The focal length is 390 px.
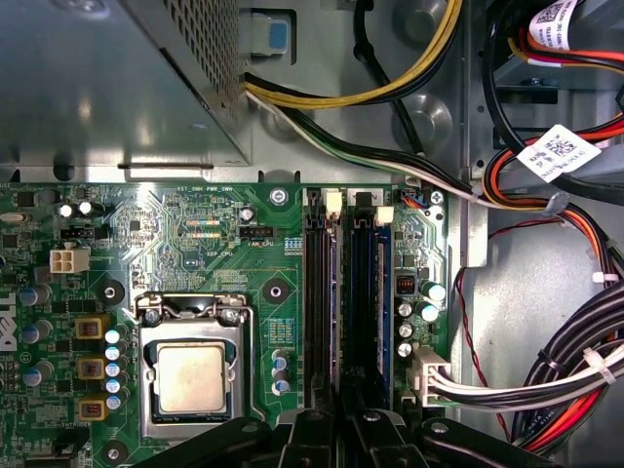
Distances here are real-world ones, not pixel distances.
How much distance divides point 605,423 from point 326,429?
0.649 ft

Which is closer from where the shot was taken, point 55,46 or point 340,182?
point 55,46

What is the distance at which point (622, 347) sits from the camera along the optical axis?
13.0 centimetres

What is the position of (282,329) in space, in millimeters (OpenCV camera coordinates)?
(-13, 41, 177)

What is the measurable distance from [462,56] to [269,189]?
11.4 centimetres

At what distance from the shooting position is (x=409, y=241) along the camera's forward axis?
0.179 metres

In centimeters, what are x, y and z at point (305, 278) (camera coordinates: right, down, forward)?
(-0.2, 1.7, 17.2)

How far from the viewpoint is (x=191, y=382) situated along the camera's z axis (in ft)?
0.564

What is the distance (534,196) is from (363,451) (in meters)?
0.127

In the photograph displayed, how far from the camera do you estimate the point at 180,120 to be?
0.102m

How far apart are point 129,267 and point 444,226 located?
146 millimetres

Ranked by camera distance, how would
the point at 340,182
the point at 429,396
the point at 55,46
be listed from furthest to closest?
the point at 340,182, the point at 429,396, the point at 55,46

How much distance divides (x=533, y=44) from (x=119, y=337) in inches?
7.83

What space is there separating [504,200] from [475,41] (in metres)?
0.081

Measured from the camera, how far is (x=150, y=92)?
7.9cm

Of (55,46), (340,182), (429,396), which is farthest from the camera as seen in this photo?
(340,182)

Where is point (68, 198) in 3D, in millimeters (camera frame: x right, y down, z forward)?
(-109, -18, 173)

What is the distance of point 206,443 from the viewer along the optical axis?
8.9 centimetres

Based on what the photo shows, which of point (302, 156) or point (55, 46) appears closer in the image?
point (55, 46)

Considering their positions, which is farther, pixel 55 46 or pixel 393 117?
pixel 393 117

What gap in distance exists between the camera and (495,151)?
0.184 meters

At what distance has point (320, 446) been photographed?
0.282ft

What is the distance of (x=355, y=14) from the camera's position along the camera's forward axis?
0.184 meters
